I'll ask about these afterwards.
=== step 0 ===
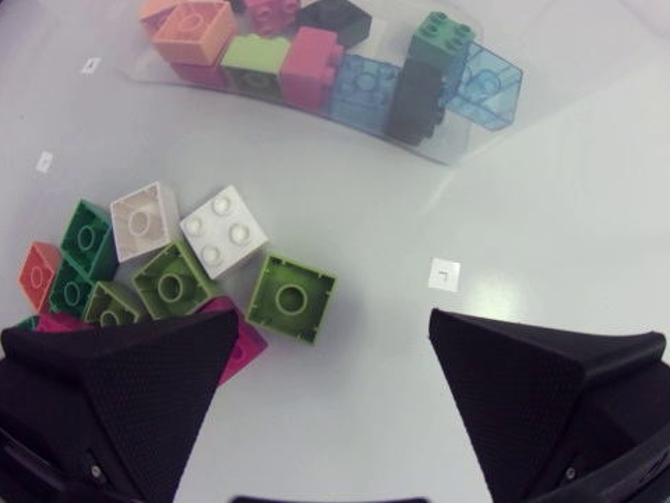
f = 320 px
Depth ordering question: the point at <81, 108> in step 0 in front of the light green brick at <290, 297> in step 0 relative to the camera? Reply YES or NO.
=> NO.
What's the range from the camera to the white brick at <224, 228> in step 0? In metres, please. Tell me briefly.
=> 0.134 metres, roughly.
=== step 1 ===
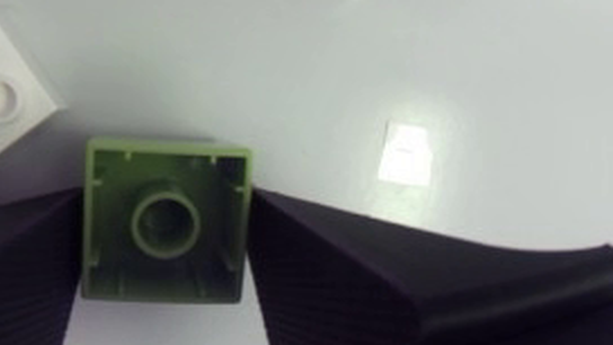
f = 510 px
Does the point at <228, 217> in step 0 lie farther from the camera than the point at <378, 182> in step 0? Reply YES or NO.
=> NO.
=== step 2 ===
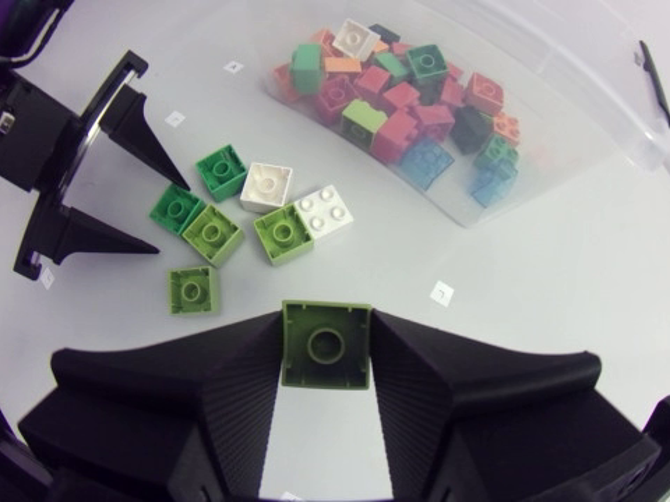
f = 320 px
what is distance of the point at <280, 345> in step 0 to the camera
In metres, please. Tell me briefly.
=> Approximately 0.149 metres.
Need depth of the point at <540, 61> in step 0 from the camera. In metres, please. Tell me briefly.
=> Approximately 0.059 metres.
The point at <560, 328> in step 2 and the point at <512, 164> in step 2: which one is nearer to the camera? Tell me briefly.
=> It looks like the point at <512, 164> in step 2 is nearer.
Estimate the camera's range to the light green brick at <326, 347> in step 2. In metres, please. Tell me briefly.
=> Somewhere near 0.105 metres.
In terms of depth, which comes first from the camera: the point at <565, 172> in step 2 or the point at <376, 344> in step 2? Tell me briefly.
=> The point at <376, 344> in step 2 is in front.
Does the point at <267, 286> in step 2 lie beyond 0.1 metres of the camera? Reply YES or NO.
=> YES.
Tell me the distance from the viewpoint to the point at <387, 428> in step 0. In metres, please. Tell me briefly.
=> The camera is 0.146 metres from the point at <387, 428> in step 0.
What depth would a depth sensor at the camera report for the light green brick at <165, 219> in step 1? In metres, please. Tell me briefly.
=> It's about 0.119 metres away.
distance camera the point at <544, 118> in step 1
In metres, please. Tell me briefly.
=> The point at <544, 118> in step 1 sits about 0.152 metres away.
